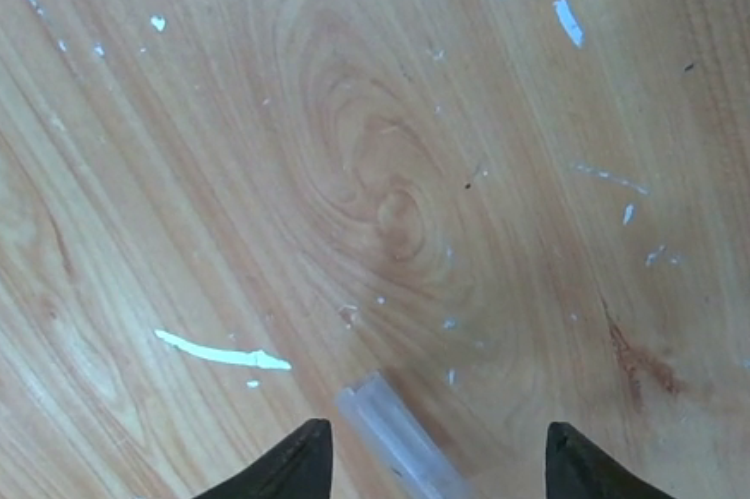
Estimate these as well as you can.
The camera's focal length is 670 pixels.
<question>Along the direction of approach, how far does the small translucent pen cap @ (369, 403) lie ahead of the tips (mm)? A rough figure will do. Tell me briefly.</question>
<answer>10 mm more.</answer>
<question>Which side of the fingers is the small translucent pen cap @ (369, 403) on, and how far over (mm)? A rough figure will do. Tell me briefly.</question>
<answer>For the small translucent pen cap @ (369, 403): 11 mm left.</answer>
